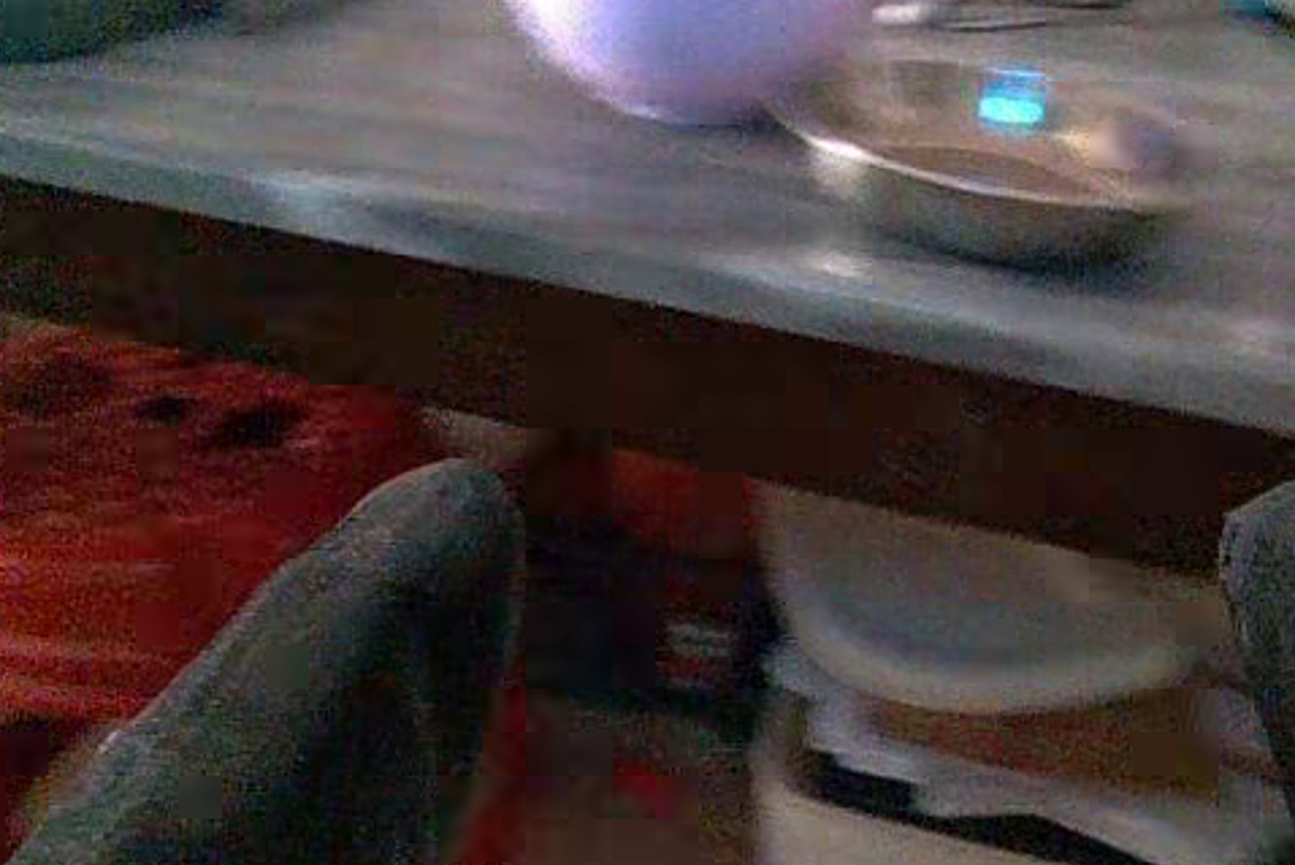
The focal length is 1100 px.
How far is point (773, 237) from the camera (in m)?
0.319
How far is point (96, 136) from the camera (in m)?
0.316
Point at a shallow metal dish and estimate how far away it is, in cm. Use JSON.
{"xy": [987, 161], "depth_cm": 36.7}
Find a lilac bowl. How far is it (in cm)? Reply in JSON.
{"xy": [686, 4], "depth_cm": 33.2}
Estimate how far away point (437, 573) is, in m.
0.080
